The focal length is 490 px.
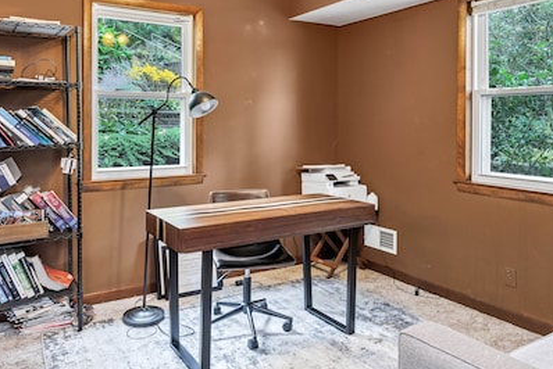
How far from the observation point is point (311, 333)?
2.99m

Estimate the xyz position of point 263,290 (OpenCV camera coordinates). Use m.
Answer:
(-0.10, 0.82, 3.80)

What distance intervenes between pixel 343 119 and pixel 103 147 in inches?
85.3

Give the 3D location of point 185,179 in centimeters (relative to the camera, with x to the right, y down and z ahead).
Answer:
(-71, -4, 378)

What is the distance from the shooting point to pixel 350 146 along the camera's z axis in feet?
14.7

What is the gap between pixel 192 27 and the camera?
12.4ft

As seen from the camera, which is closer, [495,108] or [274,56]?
[495,108]

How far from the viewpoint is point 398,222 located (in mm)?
4074

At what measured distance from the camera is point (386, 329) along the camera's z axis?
307 cm

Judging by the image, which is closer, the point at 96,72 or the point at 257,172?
the point at 96,72

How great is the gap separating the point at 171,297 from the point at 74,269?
3.25 feet

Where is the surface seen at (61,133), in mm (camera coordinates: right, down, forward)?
(-1320, -312, 2973)

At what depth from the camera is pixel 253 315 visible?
129 inches

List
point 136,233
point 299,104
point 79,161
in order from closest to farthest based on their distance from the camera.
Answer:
point 79,161
point 136,233
point 299,104

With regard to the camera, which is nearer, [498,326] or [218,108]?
[498,326]

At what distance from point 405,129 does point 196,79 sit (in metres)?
1.69

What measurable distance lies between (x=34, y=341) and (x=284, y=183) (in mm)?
2315

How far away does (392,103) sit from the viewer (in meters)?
4.03

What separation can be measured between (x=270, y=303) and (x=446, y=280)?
4.29 ft

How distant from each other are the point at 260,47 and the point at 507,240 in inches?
94.2

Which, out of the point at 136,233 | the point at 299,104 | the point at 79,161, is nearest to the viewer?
the point at 79,161

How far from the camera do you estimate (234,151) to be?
4042 millimetres

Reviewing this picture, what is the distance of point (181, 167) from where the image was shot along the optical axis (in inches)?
151
